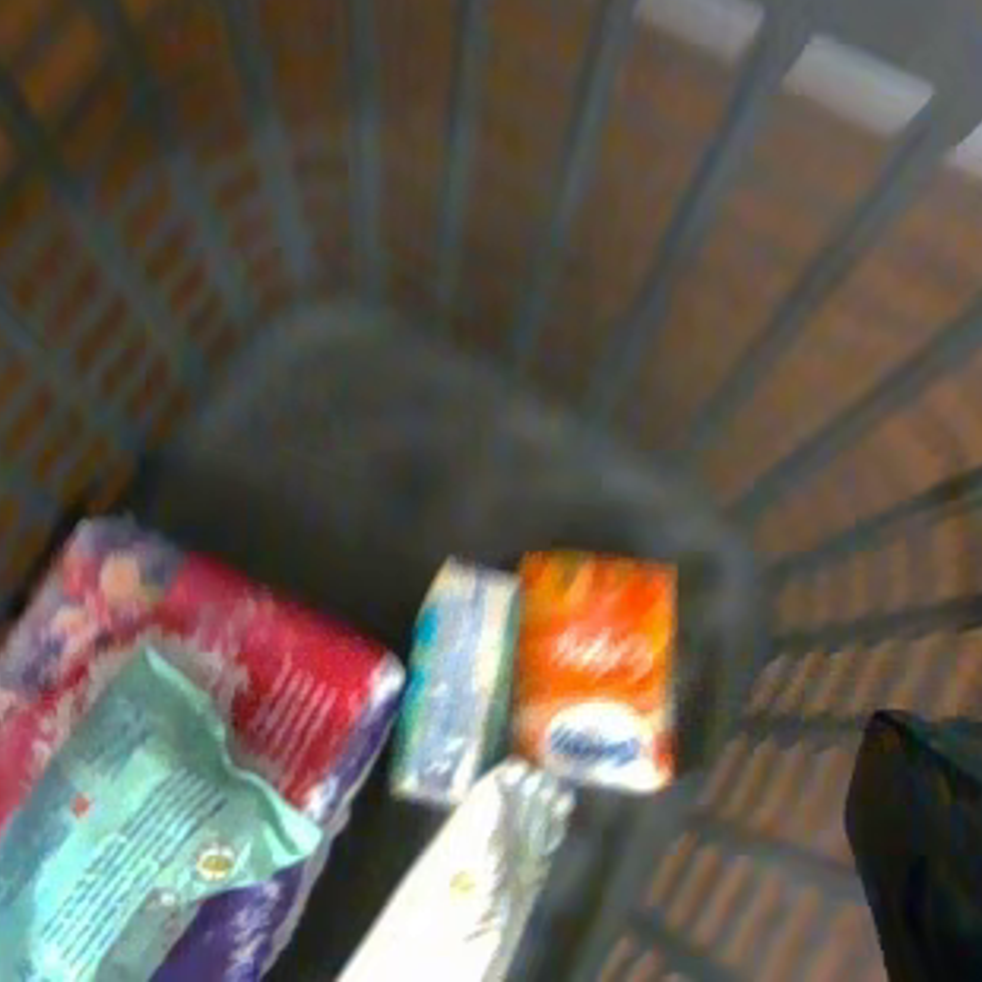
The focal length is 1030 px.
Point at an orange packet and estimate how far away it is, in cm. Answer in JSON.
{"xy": [597, 619], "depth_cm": 34.9}
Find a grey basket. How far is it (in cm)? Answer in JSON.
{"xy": [815, 169], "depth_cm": 22.6}
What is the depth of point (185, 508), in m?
0.404
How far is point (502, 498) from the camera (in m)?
0.394
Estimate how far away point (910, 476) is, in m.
0.282
